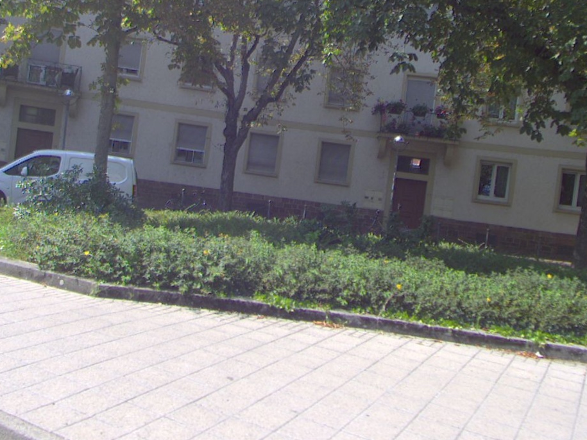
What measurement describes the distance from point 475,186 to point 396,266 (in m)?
19.4

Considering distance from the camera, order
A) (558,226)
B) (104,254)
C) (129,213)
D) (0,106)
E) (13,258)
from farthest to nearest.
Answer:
(558,226), (0,106), (129,213), (13,258), (104,254)

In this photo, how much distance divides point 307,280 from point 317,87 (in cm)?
2002

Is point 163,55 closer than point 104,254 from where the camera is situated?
No

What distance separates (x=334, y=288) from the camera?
6876 mm

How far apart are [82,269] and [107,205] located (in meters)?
3.13

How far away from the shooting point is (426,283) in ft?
23.7

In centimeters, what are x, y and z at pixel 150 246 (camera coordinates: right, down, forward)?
(-157, 28, 683)

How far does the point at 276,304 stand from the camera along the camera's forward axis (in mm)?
6541

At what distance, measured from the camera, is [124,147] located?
25383mm

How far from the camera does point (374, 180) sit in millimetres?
26235

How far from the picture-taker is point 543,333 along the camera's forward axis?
6.64m

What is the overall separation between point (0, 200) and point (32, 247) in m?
8.07

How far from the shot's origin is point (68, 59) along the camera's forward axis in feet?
79.8

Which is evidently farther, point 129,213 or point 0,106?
point 0,106

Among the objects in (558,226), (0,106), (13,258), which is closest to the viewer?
(13,258)

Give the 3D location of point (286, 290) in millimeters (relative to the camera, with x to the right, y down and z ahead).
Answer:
(-84, 718, 6730)

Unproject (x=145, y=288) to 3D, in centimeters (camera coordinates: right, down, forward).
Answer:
(-156, 69, 657)

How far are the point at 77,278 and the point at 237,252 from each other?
1758 mm

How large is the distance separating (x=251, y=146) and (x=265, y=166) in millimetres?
980

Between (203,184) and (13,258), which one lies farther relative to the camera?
(203,184)

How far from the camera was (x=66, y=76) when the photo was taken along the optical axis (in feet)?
77.8

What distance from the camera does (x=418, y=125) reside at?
2619 centimetres
